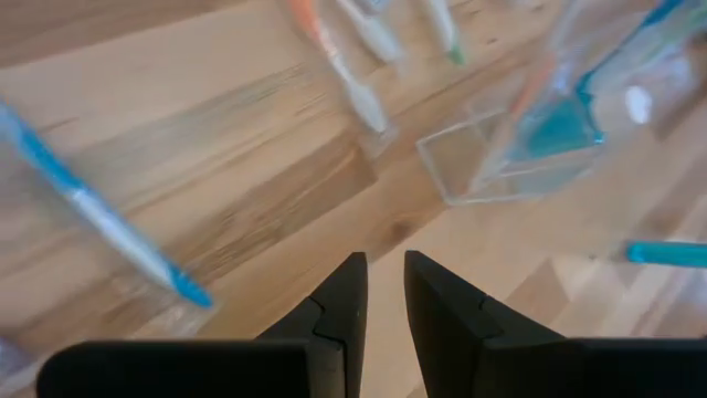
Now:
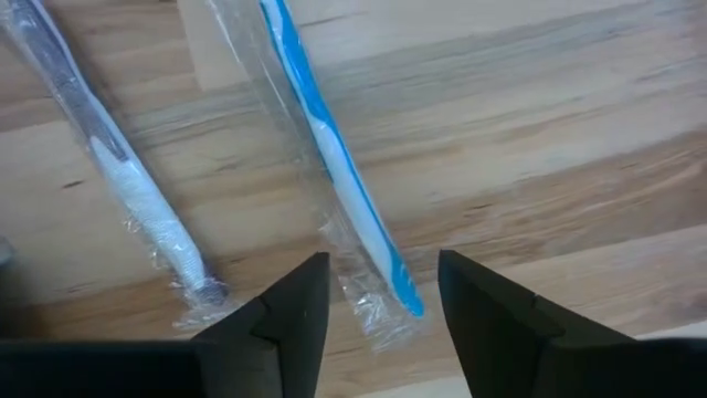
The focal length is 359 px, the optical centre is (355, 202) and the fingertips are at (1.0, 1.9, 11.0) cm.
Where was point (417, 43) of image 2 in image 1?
[141, 124]
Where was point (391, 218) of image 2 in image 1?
[166, 244]
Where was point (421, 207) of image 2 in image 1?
[186, 229]
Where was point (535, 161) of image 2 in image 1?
[253, 177]
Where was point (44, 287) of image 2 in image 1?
out of view
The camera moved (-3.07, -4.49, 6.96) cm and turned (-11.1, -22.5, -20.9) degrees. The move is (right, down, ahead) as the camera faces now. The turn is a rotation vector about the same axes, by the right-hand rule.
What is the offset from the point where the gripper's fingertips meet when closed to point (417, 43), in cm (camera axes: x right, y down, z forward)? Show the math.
In image 1: (141, 124)
Lens distortion: small
Without the rotation = (141, 124) rotated by (11.1, 22.5, 20.9) degrees = (341, 18)
Disparity in x = 341 - 417 = -76 px
Pixels from centre = 341 - 355 = -14 px
Depth = (focal length * move right - pixels from centre * move ahead) / disparity = (359 * (-3.07) - (-14) * 6.96) / (-76) = (-1102.13 - (-97.44)) / (-76) = -1004.69 / (-76) = 13.2 cm
Right of the camera = (x - centre x) * depth / focal length = (417 - 355) * 13.2 / 359 = 2.3 cm
Down from the camera = (y - centre y) * depth / focal length = (43 - 202) * 13.2 / 359 = -5.8 cm
From the fingertips = (right, down, depth) - fingertips = (2.3, -5.8, 13.2) - (1.0, 1.9, 11.0) = (1.3, -7.7, 2.2) cm
Between the fingers? no
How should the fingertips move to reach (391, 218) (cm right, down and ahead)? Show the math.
In image 1: (166, 244)
Lens distortion: small
Without the rotation = (166, 244) rotated by (11.1, 22.5, 20.9) degrees = (328, 135)
Disparity in y = 135 - 218 = -83 px
Pixels from centre = 135 - 202 = -67 px
Depth = (focal length * move down - pixels from centre * move ahead) / disparity = (359 * (-4.49) - (-67) * 6.96) / (-83) = (-1611.91 - (-466.32)) / (-83) = -1145.59 / (-83) = 13.8 cm
Right of the camera = (x - centre x) * depth / focal length = (391 - 355) * 13.8 / 359 = 1.4 cm
Down from the camera = (y - centre y) * depth / focal length = (218 - 202) * 13.8 / 359 = 0.6 cm
From the fingertips = (right, down, depth) - fingertips = (1.4, 0.6, 13.8) - (1.0, 1.9, 11.0) = (0.4, -1.3, 2.8) cm
Between the fingers? no
